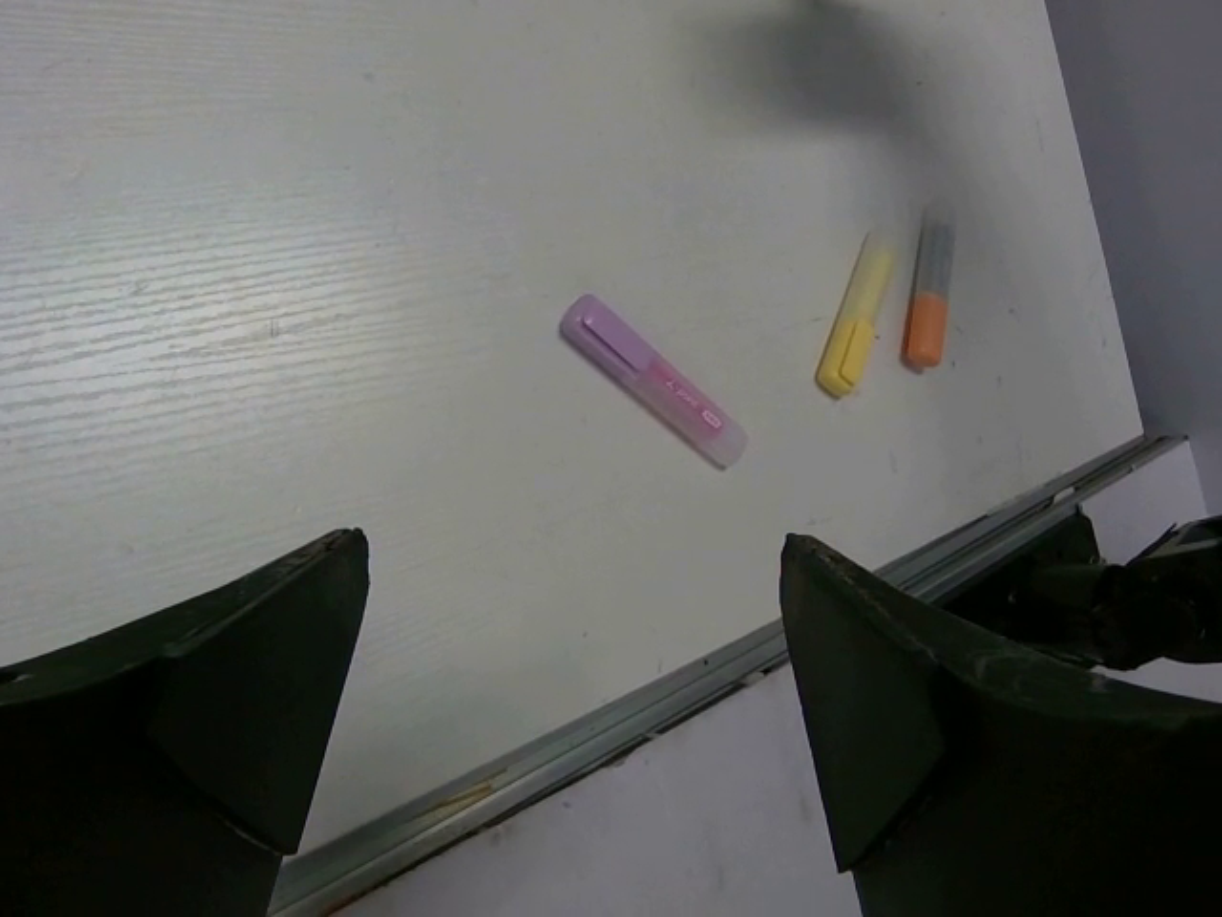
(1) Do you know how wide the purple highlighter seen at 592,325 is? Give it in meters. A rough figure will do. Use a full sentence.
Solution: The true width of the purple highlighter seen at 592,325 is 0.02 m.
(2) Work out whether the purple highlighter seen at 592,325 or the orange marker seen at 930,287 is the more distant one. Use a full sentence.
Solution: Of the purple highlighter seen at 592,325 and the orange marker seen at 930,287, the one sitting further away is the orange marker.
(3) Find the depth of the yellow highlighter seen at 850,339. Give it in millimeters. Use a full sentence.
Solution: The yellow highlighter seen at 850,339 has a depth from the camera of 441 mm.
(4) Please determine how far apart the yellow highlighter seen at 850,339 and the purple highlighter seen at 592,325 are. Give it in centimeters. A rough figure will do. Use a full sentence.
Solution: The actual distance between the yellow highlighter seen at 850,339 and the purple highlighter seen at 592,325 is close to 18 cm.
